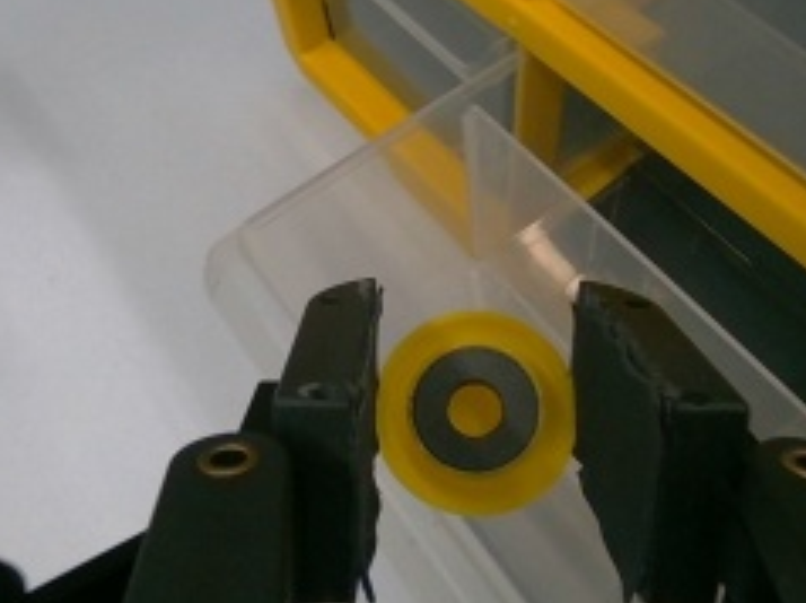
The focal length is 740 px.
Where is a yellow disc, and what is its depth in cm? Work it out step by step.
Location: (465, 492)
Edges: (475, 313), (475, 513)
Size in the image = 513 - 313 = 200 px
True size ≈ 2.4 cm
Distance = focal length * true size / size in the image = 740 * 2.4 / 200 = 8.9 cm
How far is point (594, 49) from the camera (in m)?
0.166
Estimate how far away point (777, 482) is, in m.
0.064
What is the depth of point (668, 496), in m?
0.071
